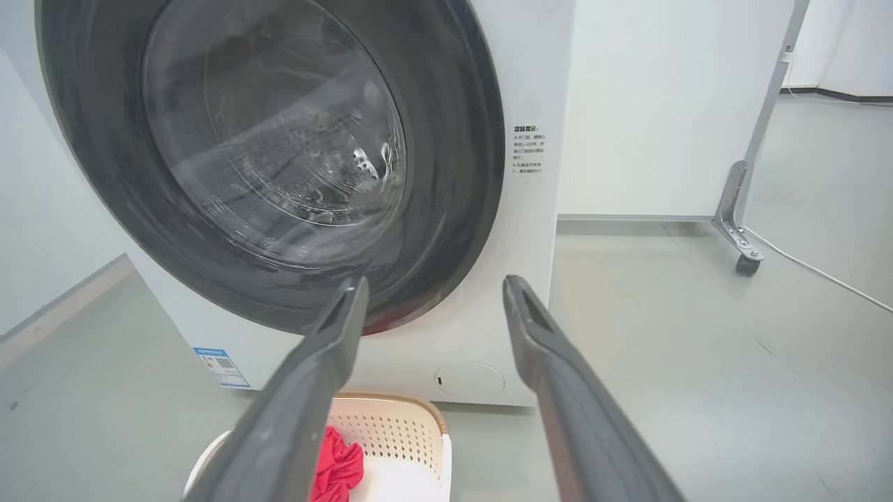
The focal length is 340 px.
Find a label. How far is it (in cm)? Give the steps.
Pixel: (528, 138)
Edges: (528, 175), (529, 122)
Apparent span = √((529 − 528)² + (175 − 122)²) = 53 px
Physical span ≈ 4.9 cm
Distance from the camera = focal length × physical span / apparent span = 340 × 4.9 / 53 = 31.4 cm
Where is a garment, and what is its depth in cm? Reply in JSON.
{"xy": [339, 466], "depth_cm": 45.6}
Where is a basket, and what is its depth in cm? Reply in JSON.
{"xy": [392, 422], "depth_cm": 48.7}
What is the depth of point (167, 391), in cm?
71.9
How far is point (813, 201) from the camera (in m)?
1.120
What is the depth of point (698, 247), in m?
0.965
